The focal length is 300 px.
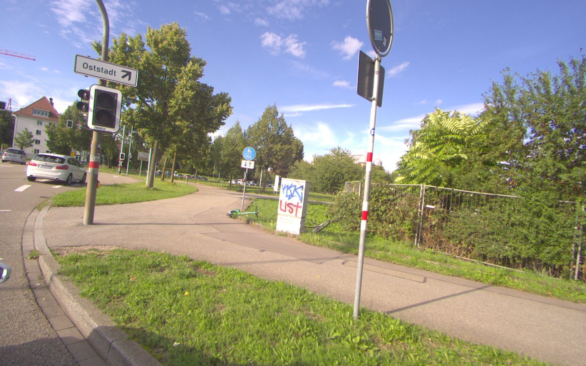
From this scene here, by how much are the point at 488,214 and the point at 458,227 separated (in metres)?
0.93

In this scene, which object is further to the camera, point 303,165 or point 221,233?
point 303,165

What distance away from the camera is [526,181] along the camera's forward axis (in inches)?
303

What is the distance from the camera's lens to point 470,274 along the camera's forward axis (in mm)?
6056

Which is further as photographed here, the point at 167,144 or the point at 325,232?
the point at 167,144

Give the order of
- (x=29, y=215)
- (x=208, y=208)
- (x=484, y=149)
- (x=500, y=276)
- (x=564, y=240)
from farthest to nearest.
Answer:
(x=208, y=208) > (x=484, y=149) > (x=29, y=215) > (x=564, y=240) > (x=500, y=276)

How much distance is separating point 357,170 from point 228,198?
147ft

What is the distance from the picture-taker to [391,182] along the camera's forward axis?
1016 centimetres

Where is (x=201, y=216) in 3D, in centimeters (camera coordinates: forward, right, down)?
(1055, -324, 84)

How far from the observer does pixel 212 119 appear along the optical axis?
703 inches

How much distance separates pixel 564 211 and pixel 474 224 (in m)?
1.89

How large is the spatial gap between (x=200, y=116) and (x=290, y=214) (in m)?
11.9

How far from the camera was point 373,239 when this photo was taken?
990 cm

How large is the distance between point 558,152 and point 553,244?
2.10 metres

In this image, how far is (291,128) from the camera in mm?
30028

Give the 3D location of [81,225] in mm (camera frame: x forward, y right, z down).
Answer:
(7028, -4980, 762)

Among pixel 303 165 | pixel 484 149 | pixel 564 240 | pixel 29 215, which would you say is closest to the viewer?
pixel 564 240

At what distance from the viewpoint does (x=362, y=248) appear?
285 inches

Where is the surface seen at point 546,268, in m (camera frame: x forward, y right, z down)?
(7.03, 5.89, 1.75)

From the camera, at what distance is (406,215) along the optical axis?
10613 millimetres

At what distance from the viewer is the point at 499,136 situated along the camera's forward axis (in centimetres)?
872

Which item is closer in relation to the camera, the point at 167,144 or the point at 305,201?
the point at 305,201

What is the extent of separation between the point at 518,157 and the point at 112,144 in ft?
228
